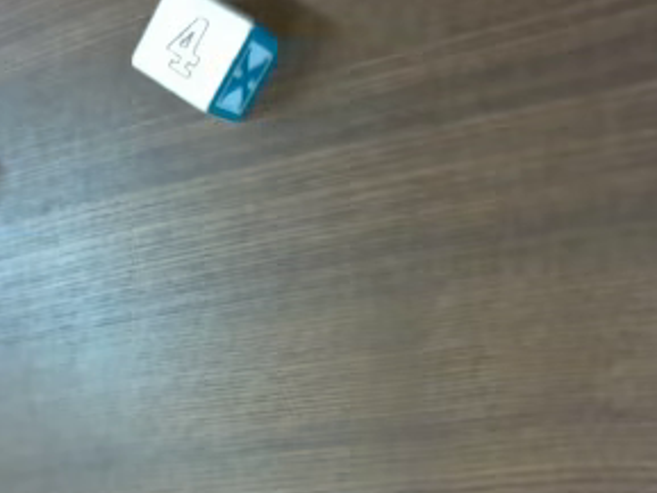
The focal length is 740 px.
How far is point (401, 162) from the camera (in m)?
0.238
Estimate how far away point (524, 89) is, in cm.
22.5
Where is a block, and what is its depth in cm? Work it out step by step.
Position in the image: (203, 53)
Opposite edges: (151, 21), (261, 85)
Size in pixels = sqrt((261 - 151)^2 + (85 - 21)^2) = 127 px
Physical size: about 4.0 cm
Distance from the camera = focal length * physical size / size in pixels = 740 * 4.0 / 127 = 23.3 cm
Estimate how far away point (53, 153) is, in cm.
27.6
